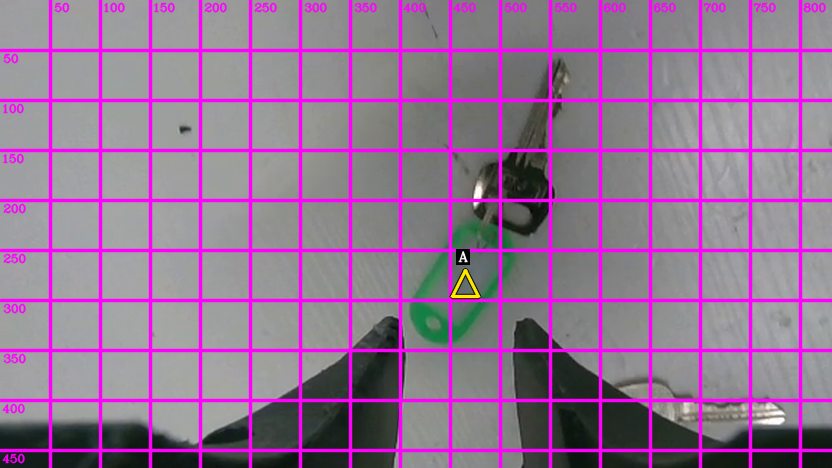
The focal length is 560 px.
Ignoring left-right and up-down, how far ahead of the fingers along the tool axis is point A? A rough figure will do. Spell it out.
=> Three centimetres
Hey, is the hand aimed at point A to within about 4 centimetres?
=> Yes
